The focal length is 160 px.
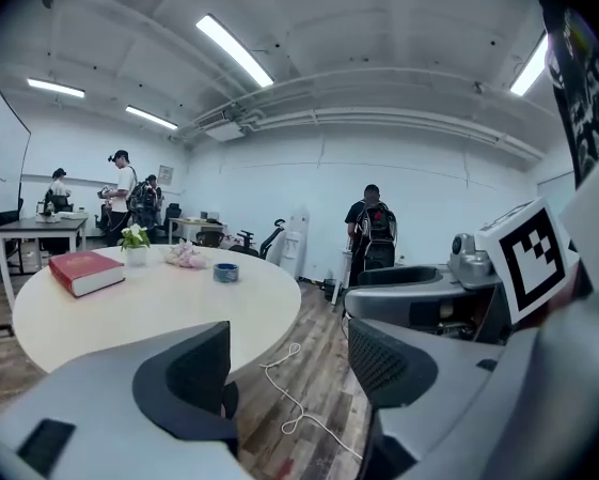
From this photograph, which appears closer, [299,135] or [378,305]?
[378,305]

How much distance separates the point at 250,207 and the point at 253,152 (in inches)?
52.76

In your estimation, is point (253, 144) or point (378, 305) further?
point (253, 144)

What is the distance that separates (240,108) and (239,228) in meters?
2.622

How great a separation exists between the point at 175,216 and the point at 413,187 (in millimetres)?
5818

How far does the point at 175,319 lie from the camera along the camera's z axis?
26.8 cm

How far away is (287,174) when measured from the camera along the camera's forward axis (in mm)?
3075

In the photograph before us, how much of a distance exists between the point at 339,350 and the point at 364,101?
11.832 ft

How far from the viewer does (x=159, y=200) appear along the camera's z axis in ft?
9.854

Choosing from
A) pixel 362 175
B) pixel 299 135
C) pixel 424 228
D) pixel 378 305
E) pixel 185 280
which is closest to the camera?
pixel 378 305

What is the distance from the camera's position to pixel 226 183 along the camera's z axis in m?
3.712

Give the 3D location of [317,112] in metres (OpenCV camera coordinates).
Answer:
(0.311, -2.053, 2.237)

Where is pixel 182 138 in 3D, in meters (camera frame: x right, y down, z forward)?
(-3.515, -3.133, 3.772)

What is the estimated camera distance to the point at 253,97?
2621 mm

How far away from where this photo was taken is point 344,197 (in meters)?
2.661

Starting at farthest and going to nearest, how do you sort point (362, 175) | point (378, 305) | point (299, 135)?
point (299, 135) → point (362, 175) → point (378, 305)

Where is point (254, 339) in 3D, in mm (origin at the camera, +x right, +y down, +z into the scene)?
(-85, 192, 274)

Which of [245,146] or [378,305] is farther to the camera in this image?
[245,146]

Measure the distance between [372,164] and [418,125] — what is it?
960 mm

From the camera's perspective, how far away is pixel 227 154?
3746 mm

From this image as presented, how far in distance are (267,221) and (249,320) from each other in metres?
3.002

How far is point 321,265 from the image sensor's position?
9.167ft

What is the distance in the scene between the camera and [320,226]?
9.223ft
